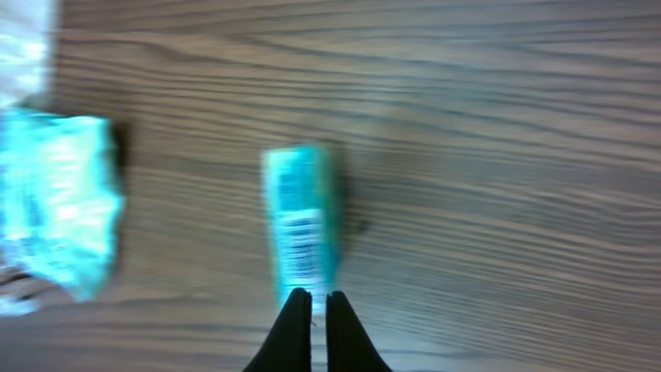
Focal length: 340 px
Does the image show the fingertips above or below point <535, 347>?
In the image, the fingertips are above point <535, 347>.
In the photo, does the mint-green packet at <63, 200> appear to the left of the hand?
yes
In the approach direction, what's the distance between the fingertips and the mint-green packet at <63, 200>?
0.103 m or so.
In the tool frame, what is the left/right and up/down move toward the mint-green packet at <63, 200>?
It's 0.159 m to the left and 0.020 m down in the gripper's frame.
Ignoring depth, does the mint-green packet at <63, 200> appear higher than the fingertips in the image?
Yes.
